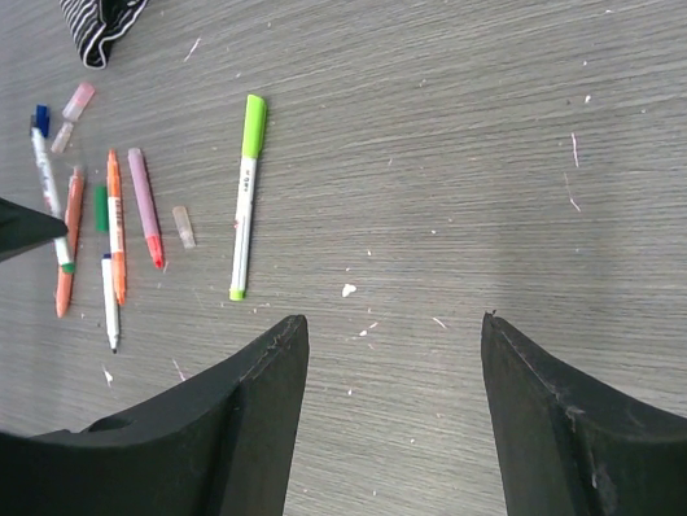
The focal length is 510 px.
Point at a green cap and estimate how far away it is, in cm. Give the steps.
Location: (256, 104)
Edge pixels: (251, 157), (258, 97)
Size in the image = sqrt((258 - 251)^2 + (157 - 97)^2) = 60 px
Physical size ≈ 4.0 cm
Distance = focal length * physical size / size in the image = 510 * 4.0 / 60 = 34.0 cm
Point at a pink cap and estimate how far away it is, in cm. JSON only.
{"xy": [71, 113], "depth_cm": 47.6}
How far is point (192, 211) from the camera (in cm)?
39.4
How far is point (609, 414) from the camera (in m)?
0.07
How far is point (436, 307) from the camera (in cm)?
28.4
